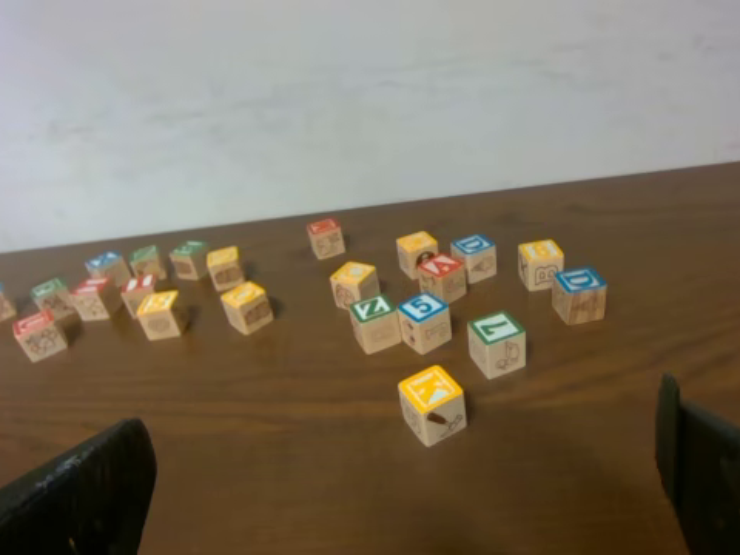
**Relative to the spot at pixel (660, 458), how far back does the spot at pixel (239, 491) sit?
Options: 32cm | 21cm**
21cm

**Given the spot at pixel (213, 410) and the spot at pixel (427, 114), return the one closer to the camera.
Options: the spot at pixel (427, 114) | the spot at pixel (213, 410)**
the spot at pixel (213, 410)

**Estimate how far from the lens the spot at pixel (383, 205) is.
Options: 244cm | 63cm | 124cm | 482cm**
63cm

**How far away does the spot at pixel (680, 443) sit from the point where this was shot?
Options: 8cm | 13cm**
8cm

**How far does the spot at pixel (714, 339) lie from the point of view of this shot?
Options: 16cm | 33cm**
33cm

